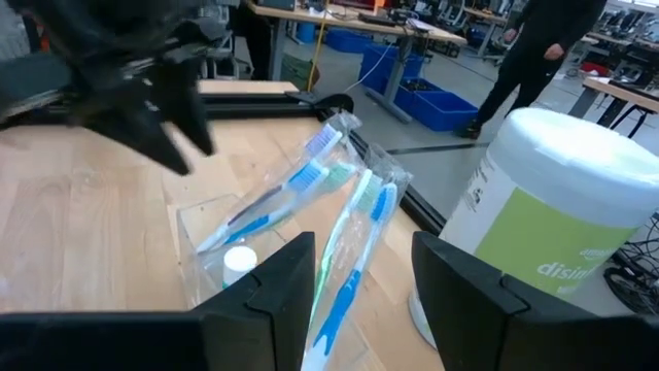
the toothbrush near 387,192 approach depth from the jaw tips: 11.0 cm
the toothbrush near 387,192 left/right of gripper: right
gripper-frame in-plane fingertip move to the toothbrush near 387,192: 2.7 cm right, 2.5 cm down
